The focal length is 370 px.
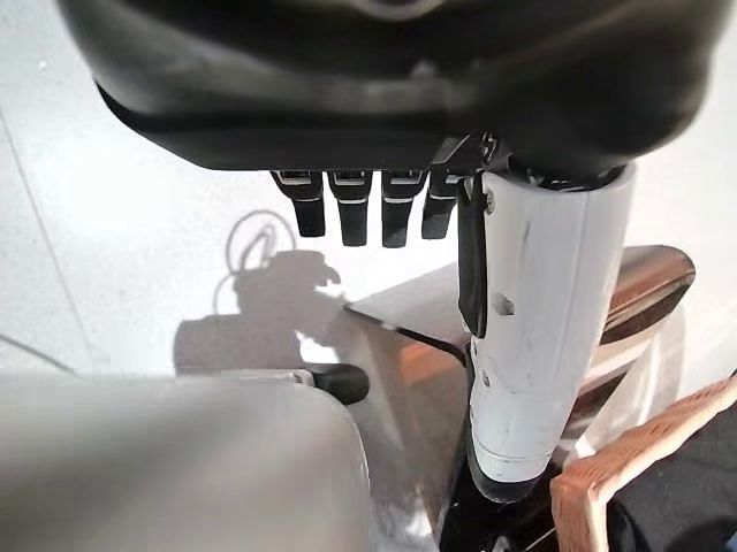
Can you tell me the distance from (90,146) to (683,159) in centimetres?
109.6

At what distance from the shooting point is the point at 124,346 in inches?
20.30

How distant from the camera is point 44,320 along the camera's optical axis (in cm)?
49.5

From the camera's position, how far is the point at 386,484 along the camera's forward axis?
58.5cm

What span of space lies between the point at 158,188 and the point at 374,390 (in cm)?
44.6

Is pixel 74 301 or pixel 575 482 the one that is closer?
pixel 575 482

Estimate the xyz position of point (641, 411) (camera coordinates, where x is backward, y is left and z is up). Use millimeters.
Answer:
(-716, -506, -271)

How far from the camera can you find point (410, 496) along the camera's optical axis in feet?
1.939

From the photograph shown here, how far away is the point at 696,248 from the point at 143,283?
40.80 inches

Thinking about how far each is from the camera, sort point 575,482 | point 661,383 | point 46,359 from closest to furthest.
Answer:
1. point 575,482
2. point 46,359
3. point 661,383

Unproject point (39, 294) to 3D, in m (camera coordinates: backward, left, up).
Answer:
(-0.497, 0.450, -0.033)

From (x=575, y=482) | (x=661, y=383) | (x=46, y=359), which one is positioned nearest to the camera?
(x=575, y=482)

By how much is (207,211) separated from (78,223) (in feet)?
0.545

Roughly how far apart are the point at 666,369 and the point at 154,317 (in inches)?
36.18

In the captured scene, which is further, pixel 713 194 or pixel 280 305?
pixel 713 194

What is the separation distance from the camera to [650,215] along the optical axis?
76.2 centimetres

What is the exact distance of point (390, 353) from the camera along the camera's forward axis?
1.990 ft

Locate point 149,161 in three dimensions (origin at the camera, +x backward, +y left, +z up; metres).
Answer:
(-0.547, 0.334, 0.159)

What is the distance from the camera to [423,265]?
2.095ft

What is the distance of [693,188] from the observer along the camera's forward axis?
79.7 centimetres

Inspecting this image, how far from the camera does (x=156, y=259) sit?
536mm

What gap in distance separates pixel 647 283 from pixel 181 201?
591 millimetres
